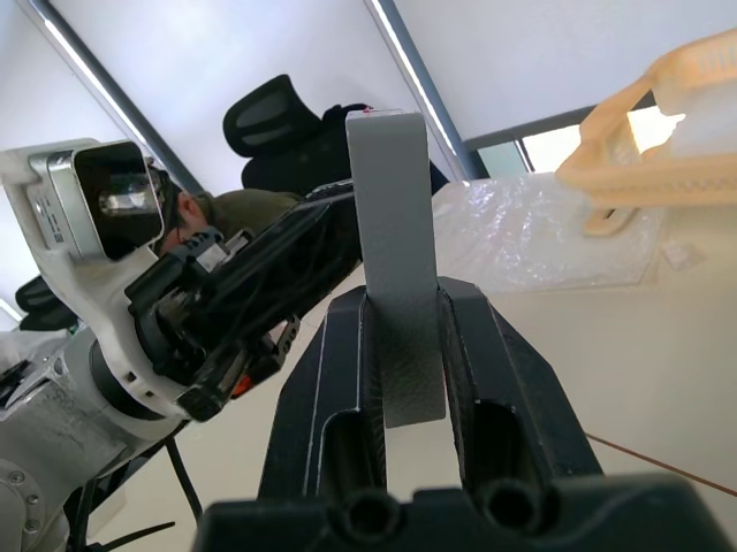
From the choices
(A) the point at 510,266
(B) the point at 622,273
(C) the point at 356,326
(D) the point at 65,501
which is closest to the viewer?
(C) the point at 356,326

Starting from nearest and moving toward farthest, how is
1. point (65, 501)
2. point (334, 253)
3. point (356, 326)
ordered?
point (356, 326)
point (334, 253)
point (65, 501)

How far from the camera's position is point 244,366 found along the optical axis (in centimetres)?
15.9

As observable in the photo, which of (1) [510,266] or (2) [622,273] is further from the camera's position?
(1) [510,266]

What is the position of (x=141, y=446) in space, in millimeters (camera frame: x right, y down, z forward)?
(-94, 72, 185)

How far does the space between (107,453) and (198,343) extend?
0.236 feet

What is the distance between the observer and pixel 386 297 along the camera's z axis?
0.312ft

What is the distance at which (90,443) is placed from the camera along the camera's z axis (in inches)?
6.95

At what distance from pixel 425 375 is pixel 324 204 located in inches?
2.66

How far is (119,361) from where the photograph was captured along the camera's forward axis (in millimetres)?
154

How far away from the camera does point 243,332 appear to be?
0.154 meters

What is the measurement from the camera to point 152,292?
0.510ft

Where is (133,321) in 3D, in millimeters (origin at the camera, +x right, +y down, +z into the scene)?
(-85, 17, 161)

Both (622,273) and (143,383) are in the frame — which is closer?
(143,383)

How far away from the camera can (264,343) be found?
161mm

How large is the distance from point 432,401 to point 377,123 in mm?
60

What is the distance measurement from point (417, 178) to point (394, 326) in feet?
0.102

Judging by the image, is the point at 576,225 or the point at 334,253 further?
the point at 576,225

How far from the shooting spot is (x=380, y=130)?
8.8 centimetres

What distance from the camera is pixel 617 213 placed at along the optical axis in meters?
0.488

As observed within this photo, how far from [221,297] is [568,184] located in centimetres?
40.9

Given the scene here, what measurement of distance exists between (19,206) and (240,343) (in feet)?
0.265

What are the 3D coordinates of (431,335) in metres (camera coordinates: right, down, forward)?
(0.013, 0.013, 0.097)
